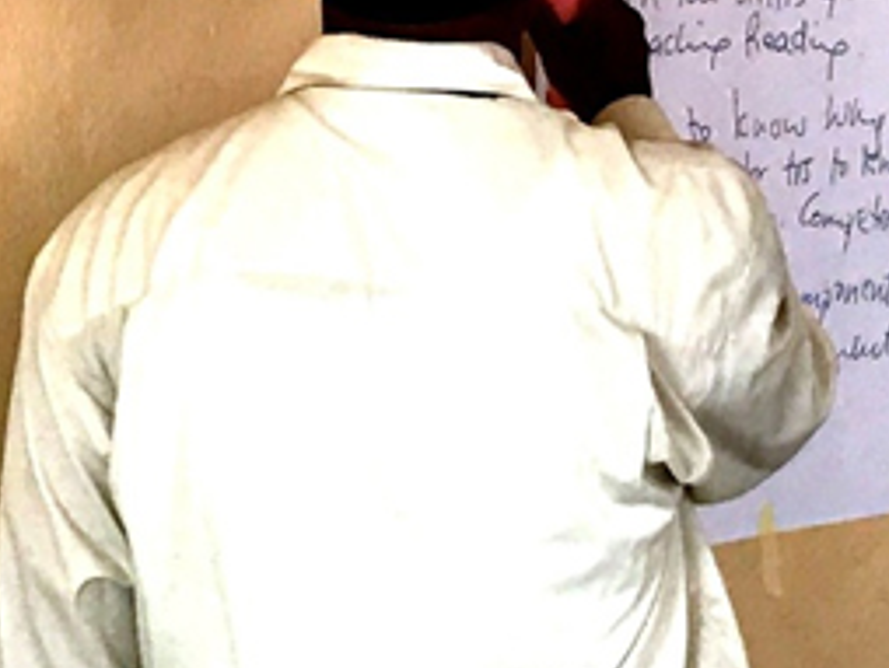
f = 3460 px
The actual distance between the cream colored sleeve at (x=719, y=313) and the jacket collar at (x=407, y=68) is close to 0.3 metres.
